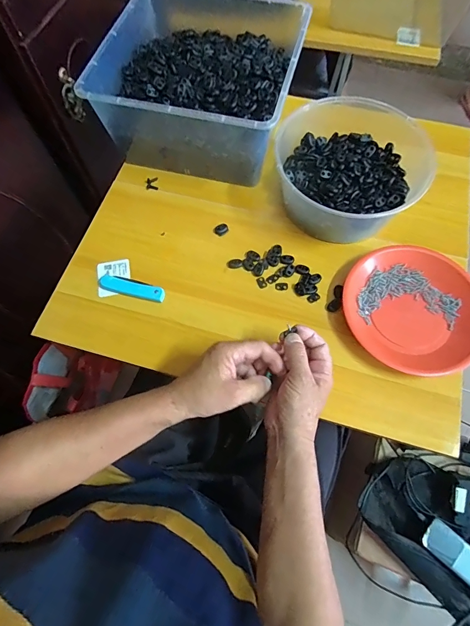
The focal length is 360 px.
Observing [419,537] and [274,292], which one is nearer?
[274,292]

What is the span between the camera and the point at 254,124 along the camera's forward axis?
0.47 m

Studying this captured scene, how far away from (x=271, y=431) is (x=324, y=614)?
0.544 feet

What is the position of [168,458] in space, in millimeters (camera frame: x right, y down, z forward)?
(-93, 203, 493)

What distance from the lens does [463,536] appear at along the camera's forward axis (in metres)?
0.63

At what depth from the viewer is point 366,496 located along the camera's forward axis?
0.66m

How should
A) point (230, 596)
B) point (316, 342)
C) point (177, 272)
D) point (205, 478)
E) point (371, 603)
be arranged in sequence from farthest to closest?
point (371, 603)
point (177, 272)
point (205, 478)
point (316, 342)
point (230, 596)

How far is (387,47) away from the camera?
79.4 centimetres

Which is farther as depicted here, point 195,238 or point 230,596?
point 195,238

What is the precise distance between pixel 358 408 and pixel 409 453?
29.8 cm

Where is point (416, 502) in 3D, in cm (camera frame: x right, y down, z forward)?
(33.2, 34.7, 64.9)

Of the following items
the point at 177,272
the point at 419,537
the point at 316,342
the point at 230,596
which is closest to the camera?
the point at 230,596

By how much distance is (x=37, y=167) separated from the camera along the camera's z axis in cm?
67.2

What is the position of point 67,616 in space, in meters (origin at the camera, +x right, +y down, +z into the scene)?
(-0.106, 0.191, 0.224)

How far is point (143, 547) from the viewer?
318 millimetres

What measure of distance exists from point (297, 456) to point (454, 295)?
342 mm

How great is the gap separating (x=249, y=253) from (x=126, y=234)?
20.3 centimetres

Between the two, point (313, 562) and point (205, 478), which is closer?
point (313, 562)

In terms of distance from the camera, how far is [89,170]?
0.72 metres

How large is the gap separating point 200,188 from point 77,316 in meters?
0.30

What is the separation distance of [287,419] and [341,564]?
30.12 inches

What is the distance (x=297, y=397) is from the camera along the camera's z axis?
38.4 centimetres

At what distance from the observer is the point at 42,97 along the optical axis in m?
0.59
